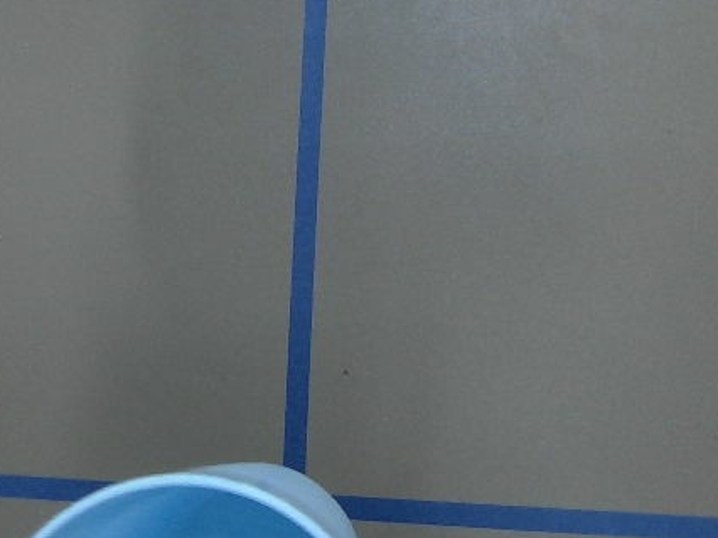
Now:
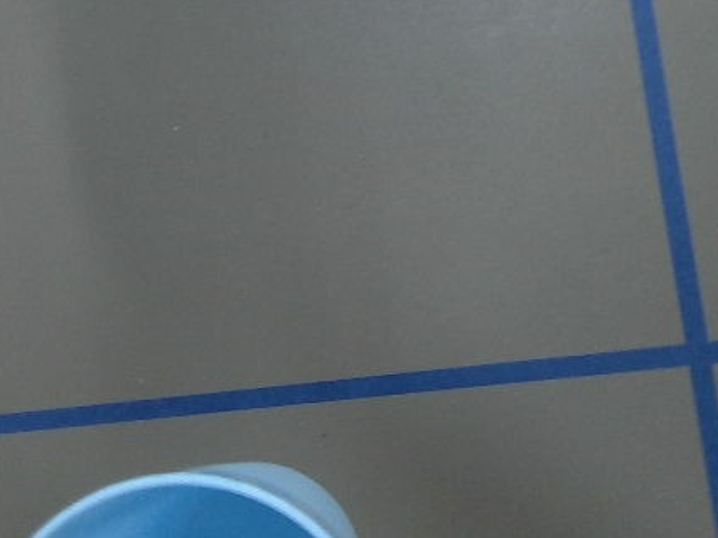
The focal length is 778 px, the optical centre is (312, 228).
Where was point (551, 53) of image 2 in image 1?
[208, 161]
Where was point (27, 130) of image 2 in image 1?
out of view
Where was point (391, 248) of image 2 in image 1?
[12, 338]
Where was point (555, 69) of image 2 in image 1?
[208, 179]
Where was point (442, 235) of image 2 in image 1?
[65, 333]
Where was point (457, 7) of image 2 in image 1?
[124, 96]
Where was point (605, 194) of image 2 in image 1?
[234, 319]
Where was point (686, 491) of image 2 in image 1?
out of view
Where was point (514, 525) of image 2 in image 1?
out of view
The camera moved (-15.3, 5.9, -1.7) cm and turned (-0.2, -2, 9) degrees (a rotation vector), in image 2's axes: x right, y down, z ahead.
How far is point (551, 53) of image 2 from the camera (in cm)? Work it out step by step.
Same point in image 1: (208, 161)
Lens distortion: small
Corrected for the turn = (208, 161) rotated by (0.2, 2, -9) degrees = (226, 173)
Parallax in x = 226 − 551 = -325 px
Pixels from centre = 226 − 312 = -86 px
Depth = (focal length × move right − pixels from centre × move ahead) / parallax = (778 × (-15.3) − (-86) × (-1.7)) / (-325) = (-11903.4 − 146.2) / (-325) = -12049.6 / (-325) = 37.1 cm
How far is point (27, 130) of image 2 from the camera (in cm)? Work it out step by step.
Same point in image 1: out of view, so can't triangulate
Estimated depth ≈ 40.7 cm
